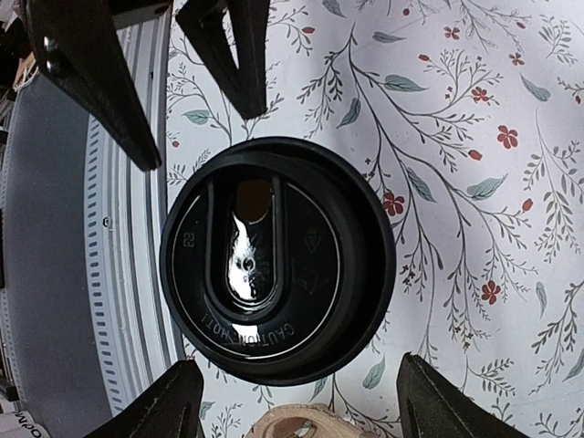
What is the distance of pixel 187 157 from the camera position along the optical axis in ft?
0.850

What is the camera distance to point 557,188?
0.157 meters

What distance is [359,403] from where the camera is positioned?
0.188 meters

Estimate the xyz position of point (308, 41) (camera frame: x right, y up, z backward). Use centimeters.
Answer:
(1.3, 14.7, -23.2)

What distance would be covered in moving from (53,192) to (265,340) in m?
0.420

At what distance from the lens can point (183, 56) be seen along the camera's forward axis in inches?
11.04

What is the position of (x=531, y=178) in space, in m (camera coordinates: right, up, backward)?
(0.159, 0.026, -0.165)

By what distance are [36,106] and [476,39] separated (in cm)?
66.2

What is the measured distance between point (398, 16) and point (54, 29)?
0.240 metres

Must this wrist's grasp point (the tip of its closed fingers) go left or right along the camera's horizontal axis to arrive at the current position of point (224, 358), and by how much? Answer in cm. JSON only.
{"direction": "left", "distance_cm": 2.3}

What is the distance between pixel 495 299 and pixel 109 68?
0.230 m

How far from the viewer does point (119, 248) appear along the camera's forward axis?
10.93 inches

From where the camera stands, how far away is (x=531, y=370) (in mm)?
149

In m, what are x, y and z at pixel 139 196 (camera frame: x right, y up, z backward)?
(-0.149, 0.020, -0.276)

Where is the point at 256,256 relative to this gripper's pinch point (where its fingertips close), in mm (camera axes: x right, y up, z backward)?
(-12, 40, 0)

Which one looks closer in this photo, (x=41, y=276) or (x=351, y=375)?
(x=351, y=375)

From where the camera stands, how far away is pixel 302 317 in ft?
0.282

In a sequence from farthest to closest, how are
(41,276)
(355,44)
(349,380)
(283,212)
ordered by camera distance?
(41,276), (355,44), (349,380), (283,212)

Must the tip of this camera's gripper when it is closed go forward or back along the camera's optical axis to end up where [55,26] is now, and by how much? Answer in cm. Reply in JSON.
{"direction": "back", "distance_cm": 3.3}

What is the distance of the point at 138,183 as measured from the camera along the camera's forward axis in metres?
0.279

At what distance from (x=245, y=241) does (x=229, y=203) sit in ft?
0.044

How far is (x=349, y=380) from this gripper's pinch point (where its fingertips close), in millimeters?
122

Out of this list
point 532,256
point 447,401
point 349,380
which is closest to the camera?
point 447,401

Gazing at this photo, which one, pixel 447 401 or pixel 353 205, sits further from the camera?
pixel 353 205

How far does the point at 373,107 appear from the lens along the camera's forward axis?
0.683ft

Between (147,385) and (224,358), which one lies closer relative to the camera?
(224,358)

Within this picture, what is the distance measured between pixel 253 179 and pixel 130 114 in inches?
1.90
